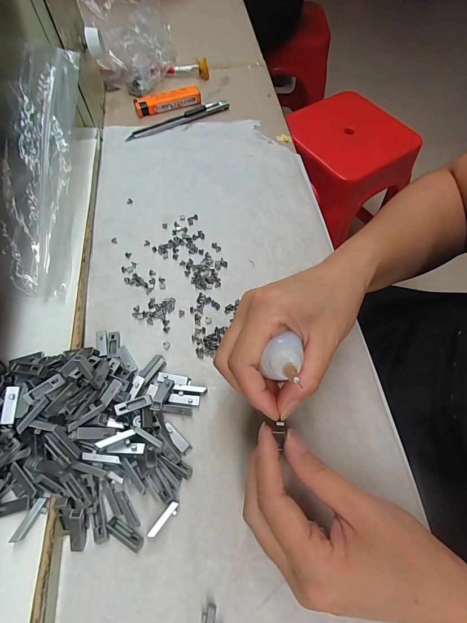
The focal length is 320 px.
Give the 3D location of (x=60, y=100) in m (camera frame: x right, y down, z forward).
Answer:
(-0.142, -0.172, 0.267)

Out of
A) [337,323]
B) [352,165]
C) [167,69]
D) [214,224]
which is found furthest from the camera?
[352,165]

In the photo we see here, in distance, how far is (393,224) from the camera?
25.2cm

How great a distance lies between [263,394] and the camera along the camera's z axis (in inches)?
6.97

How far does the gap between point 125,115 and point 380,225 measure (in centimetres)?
34.0

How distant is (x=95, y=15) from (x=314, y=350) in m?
0.47

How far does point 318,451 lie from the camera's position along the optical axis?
21.5cm

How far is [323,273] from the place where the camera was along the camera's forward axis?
0.643 ft

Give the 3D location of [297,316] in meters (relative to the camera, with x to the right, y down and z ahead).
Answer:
(0.036, 0.003, 0.177)

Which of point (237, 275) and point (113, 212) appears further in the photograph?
point (113, 212)

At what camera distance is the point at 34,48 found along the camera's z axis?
0.26 metres

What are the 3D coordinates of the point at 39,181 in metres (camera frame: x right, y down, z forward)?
(-0.147, -0.098, 0.245)

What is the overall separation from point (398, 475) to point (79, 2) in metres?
0.57

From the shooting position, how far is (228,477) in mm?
208

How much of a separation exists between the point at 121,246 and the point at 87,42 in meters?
0.23

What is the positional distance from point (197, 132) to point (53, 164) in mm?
187

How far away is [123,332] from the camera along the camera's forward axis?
26.0cm

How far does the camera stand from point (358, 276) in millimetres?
200

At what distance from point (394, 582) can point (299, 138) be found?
0.82 meters

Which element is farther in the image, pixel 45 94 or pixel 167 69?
pixel 167 69

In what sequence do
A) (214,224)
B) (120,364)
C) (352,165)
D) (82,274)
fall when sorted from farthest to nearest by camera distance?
(352,165) → (214,224) → (82,274) → (120,364)

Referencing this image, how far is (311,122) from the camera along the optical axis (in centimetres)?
77.9
